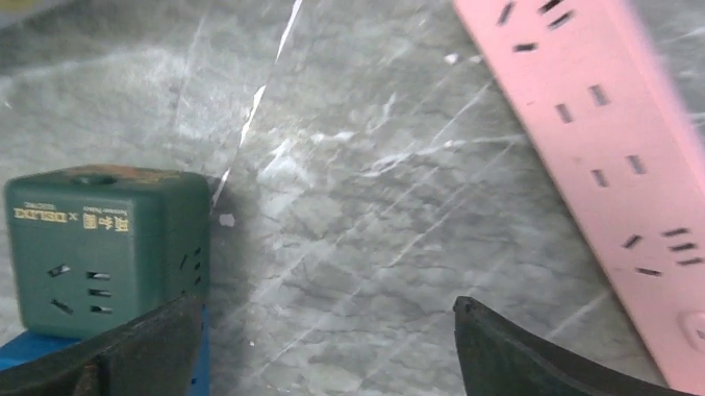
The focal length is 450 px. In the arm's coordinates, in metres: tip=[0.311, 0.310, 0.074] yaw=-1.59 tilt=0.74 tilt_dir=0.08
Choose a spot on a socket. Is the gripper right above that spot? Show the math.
Socket: pixel (567, 49)
Going straight down, the gripper lands at: (344, 270)
Gap right in the picture ≈ 0.081 m
Gap up in the picture ≈ 0.086 m
Picture right, in the arm's axes = (cos(yaw), sin(yaw)) = (cos(-1.59), sin(-1.59)) = (-0.019, -1.000)
Picture up, in the arm's axes = (-sin(yaw), cos(yaw)) = (1.000, -0.019)
Move = gap right × picture right + gap up × picture up = 0.081 × (-0.019, -1.000) + 0.086 × (1.000, -0.019) = (0.084, -0.083) m
New position = tip + move = (0.311, 0.310) + (0.084, -0.083) = (0.395, 0.227) m
Distance to move = √(0.084² + (-0.083)²) = 0.118 m
Lined up (within 0.02 m)? 0.118 ≥ 0.02, so no
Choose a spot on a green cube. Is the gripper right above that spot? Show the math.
Green cube: pixel (106, 221)
Going straight down, the gripper lands at: (344, 270)
Gap right in the picture ≈ -0.073 m
Gap up in the picture ≈ 0.027 m
Picture right, in the arm's axes = (cos(yaw), sin(yaw)) = (cos(-1.59), sin(-1.59)) = (-0.019, -1.000)
Picture up, in the arm's axes = (-sin(yaw), cos(yaw)) = (1.000, -0.019)
Move = gap right × picture right + gap up × picture up = -0.073 × (-0.019, -1.000) + 0.027 × (1.000, -0.019) = (0.028, 0.072) m
New position = tip + move = (0.311, 0.310) + (0.028, 0.072) = (0.339, 0.382) m
Distance to move = √(0.028² + 0.072²) = 0.077 m
Lined up (within 0.02 m)? 0.077 ≥ 0.02, so no
